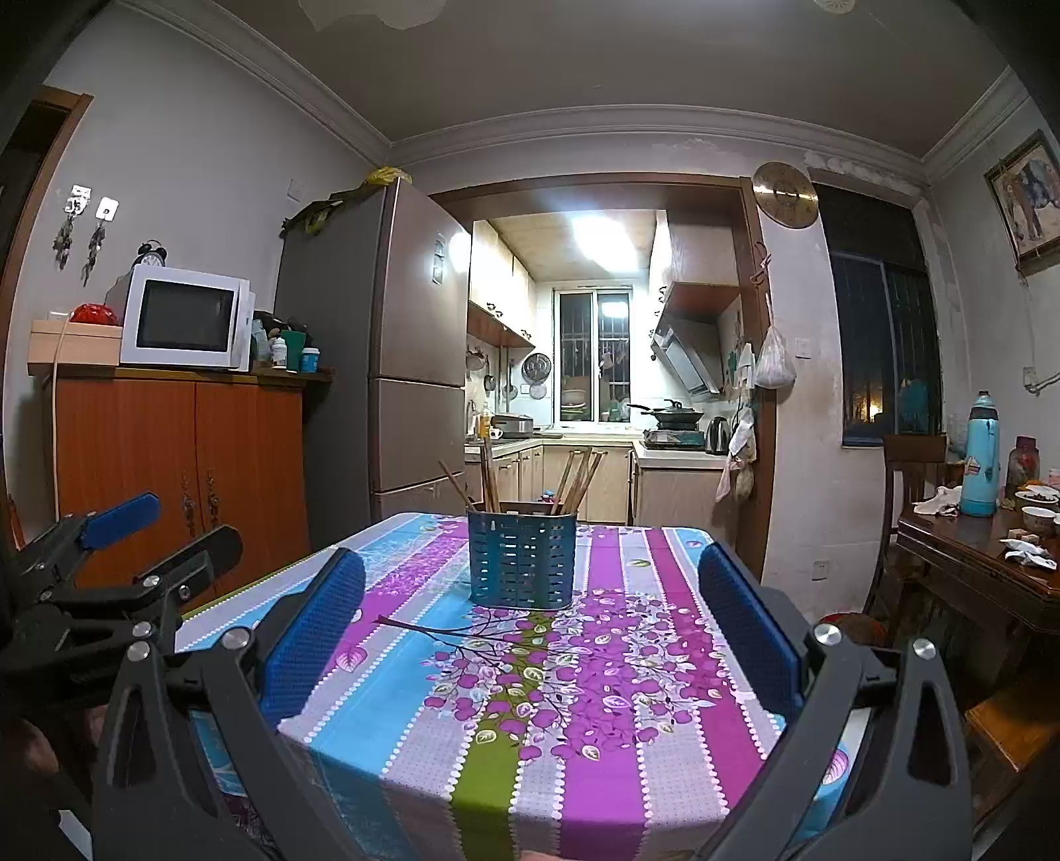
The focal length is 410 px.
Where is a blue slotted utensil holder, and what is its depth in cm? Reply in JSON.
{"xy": [521, 560], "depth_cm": 51.9}
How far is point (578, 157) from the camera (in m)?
1.592
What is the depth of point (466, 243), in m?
1.562
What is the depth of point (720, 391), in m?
2.314
